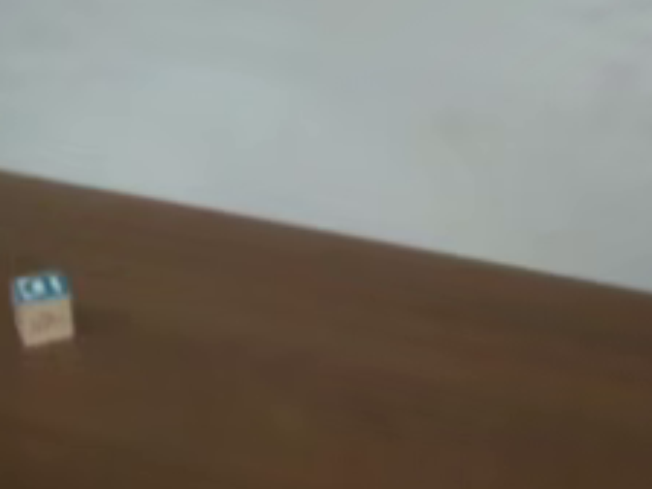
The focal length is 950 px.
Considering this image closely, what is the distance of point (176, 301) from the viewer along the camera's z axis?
606 mm

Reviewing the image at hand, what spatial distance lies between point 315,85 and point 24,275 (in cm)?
23.3

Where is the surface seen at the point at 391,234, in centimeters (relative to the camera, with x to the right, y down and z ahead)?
(4.7, -0.7, 69.0)

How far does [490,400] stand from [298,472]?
127 millimetres

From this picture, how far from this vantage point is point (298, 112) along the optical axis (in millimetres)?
664

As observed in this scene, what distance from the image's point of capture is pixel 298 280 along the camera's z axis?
63.6 centimetres

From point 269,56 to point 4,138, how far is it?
9.41 inches

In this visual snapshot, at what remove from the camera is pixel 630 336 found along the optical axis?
605 millimetres

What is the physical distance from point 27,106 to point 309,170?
22.8 cm

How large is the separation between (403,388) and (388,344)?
4.3 centimetres

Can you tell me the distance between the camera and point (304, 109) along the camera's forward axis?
66.1 cm

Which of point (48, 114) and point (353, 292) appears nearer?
point (353, 292)

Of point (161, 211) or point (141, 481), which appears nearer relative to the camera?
point (141, 481)

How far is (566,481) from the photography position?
0.484 meters

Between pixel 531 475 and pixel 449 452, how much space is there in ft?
0.141

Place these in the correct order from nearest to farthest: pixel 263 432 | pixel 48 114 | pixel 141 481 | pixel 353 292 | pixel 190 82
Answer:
pixel 141 481, pixel 263 432, pixel 353 292, pixel 190 82, pixel 48 114

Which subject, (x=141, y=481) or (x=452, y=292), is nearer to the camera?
(x=141, y=481)

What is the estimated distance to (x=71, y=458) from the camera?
0.476 metres

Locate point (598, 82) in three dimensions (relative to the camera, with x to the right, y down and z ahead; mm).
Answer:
(171, -102, 596)

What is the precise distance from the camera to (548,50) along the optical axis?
596 millimetres

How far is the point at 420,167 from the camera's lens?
65.8 cm

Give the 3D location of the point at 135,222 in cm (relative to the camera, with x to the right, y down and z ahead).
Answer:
(-14.0, -1.6, 69.1)

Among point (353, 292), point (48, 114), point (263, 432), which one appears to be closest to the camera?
point (263, 432)
